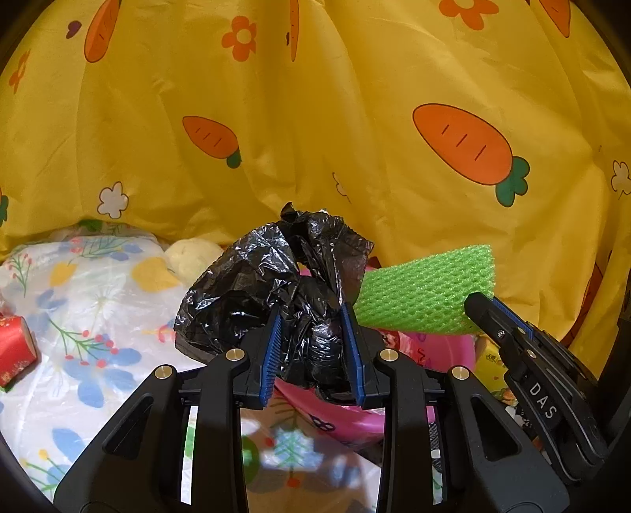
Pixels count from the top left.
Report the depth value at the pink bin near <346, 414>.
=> 14.2 cm
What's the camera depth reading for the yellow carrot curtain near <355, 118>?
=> 28.1 cm
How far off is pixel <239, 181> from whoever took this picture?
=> 48.7 cm
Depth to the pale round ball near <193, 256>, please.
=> 36.7 cm
